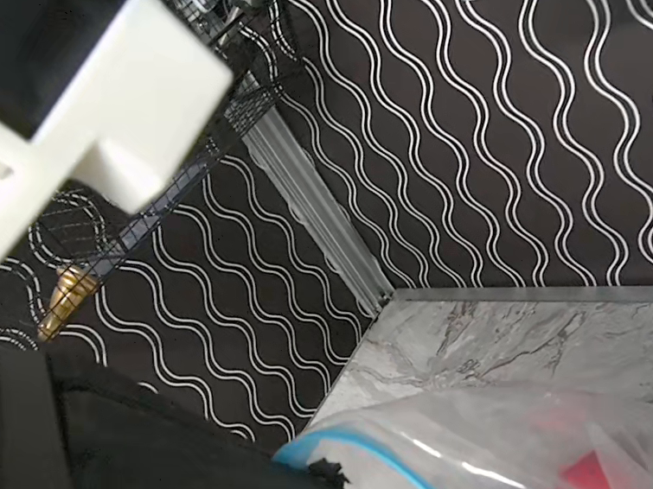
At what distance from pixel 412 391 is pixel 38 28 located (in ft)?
1.745

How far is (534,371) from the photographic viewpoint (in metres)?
0.503

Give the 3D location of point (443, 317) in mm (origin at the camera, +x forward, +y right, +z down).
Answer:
(641, 133, 79)

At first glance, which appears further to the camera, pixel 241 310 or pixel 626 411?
pixel 241 310

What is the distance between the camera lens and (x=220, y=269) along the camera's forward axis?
2.190 feet

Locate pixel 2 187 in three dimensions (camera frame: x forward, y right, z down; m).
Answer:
(0.095, -0.049, -0.007)

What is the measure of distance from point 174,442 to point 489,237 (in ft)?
1.762

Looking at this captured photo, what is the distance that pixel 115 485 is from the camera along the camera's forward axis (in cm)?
11.2

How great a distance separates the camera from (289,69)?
0.647 meters

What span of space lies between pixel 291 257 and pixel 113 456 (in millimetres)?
612

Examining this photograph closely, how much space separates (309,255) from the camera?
750mm

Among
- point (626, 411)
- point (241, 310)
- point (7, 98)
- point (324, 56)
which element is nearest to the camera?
point (7, 98)

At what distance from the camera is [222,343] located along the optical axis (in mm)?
660

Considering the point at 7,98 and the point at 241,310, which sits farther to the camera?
the point at 241,310

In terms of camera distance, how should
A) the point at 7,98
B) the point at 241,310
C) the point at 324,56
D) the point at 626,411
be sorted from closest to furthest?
the point at 7,98, the point at 626,411, the point at 324,56, the point at 241,310

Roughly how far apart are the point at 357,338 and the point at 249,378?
176mm

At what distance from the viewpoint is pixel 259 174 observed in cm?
71.4

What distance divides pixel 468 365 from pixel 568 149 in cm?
21.1

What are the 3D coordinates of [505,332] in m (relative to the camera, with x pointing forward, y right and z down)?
(0.562, 0.180, 0.084)

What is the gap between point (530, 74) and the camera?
1.586ft

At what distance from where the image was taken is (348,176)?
70.5 cm

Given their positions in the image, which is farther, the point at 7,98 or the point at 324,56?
the point at 324,56

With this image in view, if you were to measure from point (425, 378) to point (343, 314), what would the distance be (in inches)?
8.42
